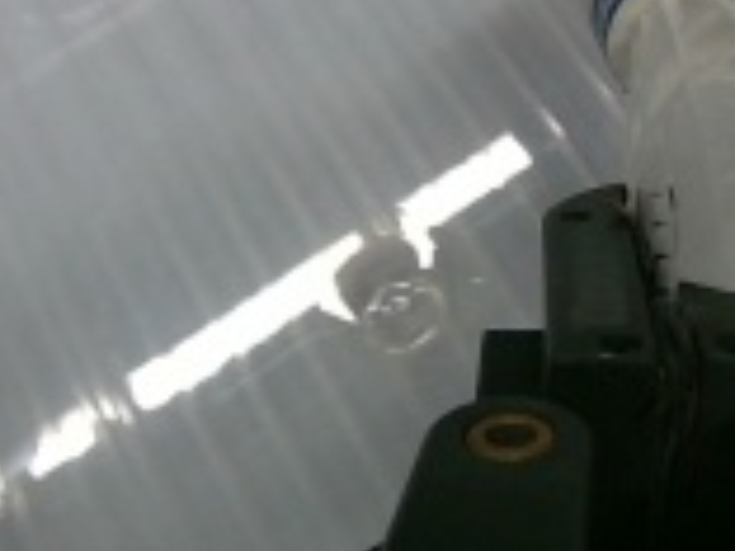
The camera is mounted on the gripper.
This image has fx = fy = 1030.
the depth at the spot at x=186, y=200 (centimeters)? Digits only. 17.9
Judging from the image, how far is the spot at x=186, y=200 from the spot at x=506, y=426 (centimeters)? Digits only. 11.2
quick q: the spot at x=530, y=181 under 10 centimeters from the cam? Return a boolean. False
